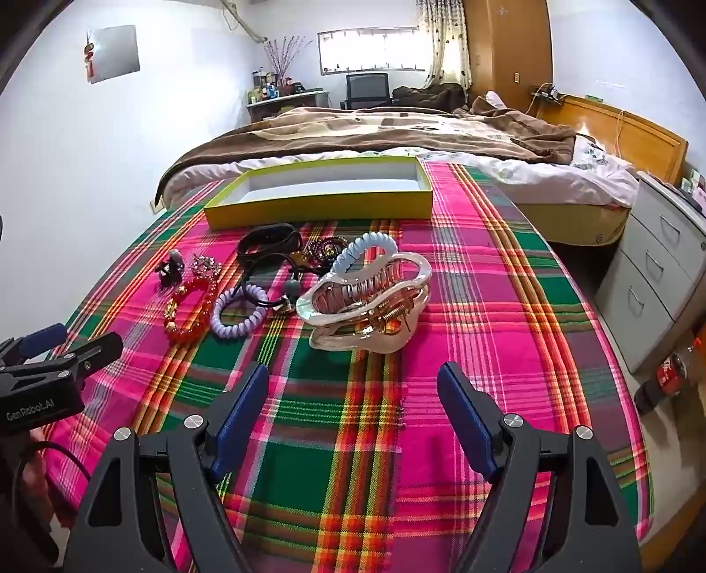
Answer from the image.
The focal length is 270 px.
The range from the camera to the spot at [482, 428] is 6.9 centimeters.
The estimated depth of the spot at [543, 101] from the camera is 125.7 centimeters.
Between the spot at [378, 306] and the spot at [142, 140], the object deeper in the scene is the spot at [142, 140].
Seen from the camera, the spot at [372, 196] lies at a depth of 27.2 centimeters.
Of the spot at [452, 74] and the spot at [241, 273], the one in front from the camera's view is the spot at [241, 273].
